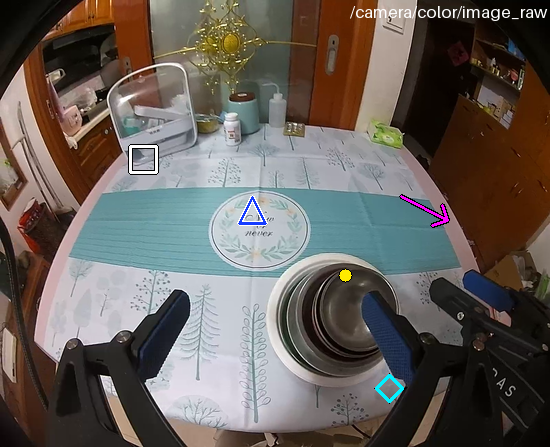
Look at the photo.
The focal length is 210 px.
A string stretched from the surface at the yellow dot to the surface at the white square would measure 66.4 centimeters.
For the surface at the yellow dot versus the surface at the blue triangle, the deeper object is the surface at the blue triangle.
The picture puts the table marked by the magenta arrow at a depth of 46.0 centimeters.
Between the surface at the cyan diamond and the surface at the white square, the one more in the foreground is the surface at the cyan diamond.
